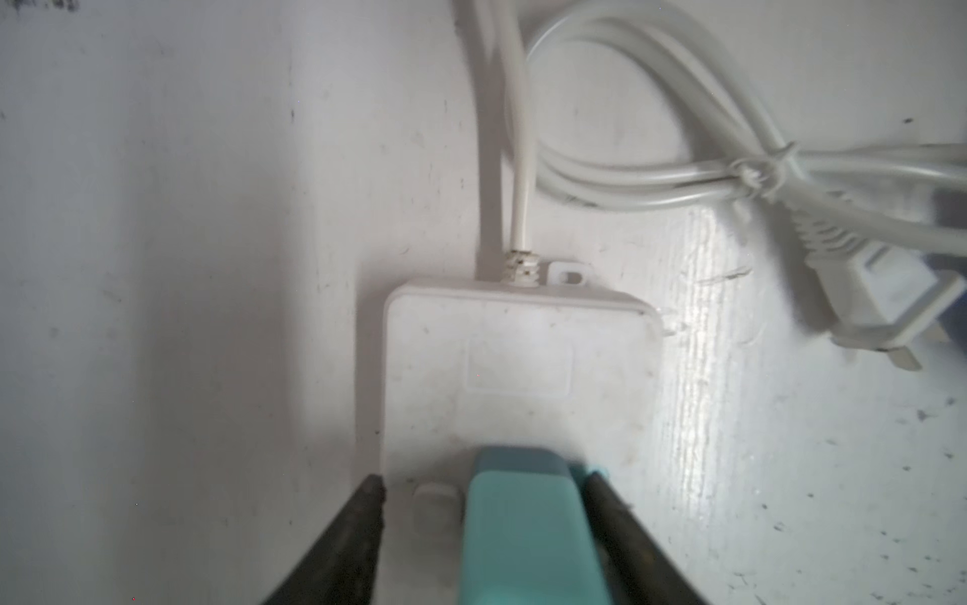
Measured from the fingertips, the white power strip is 4 centimeters away.
Measured from the fingertips, the teal plug is 3 centimeters away.
